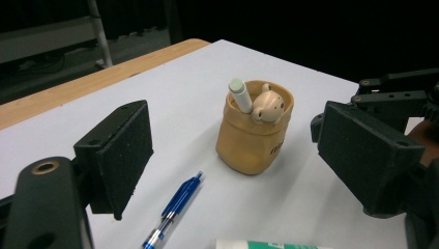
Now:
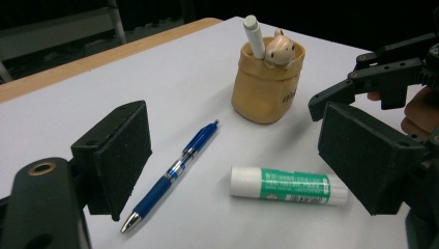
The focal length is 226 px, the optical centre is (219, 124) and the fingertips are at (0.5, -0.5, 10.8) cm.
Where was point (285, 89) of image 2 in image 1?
[273, 142]
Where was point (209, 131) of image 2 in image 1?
[192, 187]
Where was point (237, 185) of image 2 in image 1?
out of view
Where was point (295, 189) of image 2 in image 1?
out of view
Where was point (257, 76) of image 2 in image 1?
[243, 129]
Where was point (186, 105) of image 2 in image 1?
[167, 150]
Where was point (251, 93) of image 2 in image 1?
[237, 145]
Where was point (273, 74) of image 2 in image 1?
[261, 129]
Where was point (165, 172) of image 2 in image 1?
[140, 246]
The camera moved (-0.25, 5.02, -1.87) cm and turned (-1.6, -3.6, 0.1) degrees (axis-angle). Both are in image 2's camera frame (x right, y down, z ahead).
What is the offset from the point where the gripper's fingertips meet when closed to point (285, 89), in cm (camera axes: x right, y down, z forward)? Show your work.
Match in image 1: (273, 142)
Lens distortion: small
Without the rotation = (273, 142) rotated by (1.6, 3.6, -0.1) degrees = (288, 136)
Disparity in y = 136 - 89 = 47 px
Pixels from centre = 136 - 124 = 12 px
Depth = (focal length × move down - pixels from centre × move ahead) / disparity = (226 × 5.02 - 12 × (-1.87)) / 47 = (1134.52 - (-22.44)) / 47 = 1156.96 / 47 = 24.6 cm
Right of the camera = (x - centre x) × depth / focal length = (285 - 219) × 24.6 / 226 = 7.2 cm
Down from the camera = (y - centre y) × depth / focal length = (89 - 124) × 24.6 / 226 = -3.8 cm
Offset = (right, down, depth) - fingertips = (7.2, -3.8, 24.6) - (0.5, -0.5, 10.8) = (6.7, -3.3, 13.8) cm
Between the fingers? no
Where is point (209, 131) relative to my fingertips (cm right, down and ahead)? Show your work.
Match in image 1: (192, 187)
Lens distortion: small
Without the rotation = (192, 187) rotated by (1.6, 3.6, -0.1) degrees = (207, 180)
Disparity in y = 180 - 131 = 49 px
Pixels from centre = 180 - 124 = 56 px
Depth = (focal length × move down - pixels from centre × move ahead) / disparity = (226 × 5.02 - 56 × (-1.87)) / 49 = (1134.52 - (-104.72)) / 49 = 1239.24 / 49 = 25.3 cm
Right of the camera = (x - centre x) × depth / focal length = (209 - 219) × 25.3 / 226 = -1.1 cm
Down from the camera = (y - centre y) × depth / focal length = (131 - 124) × 25.3 / 226 = 0.8 cm
Offset = (right, down, depth) - fingertips = (-1.1, 0.8, 25.3) - (0.5, -0.5, 10.8) = (-1.6, 1.3, 14.5) cm
Between the fingers? no
